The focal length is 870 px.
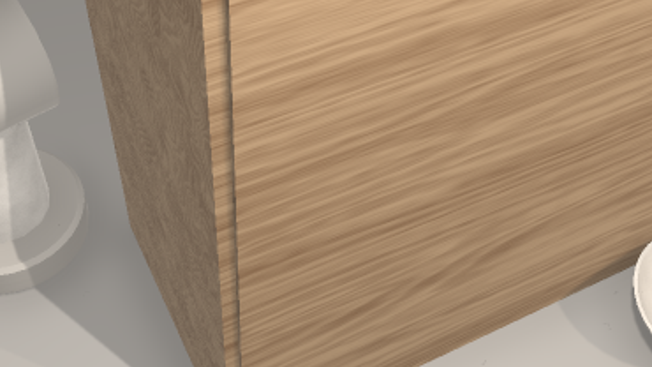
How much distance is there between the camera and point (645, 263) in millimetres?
719

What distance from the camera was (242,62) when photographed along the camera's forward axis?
0.329 meters

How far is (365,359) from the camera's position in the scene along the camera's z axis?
0.620 meters

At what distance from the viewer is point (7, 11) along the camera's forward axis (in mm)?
566

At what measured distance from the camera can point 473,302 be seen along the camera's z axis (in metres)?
0.638
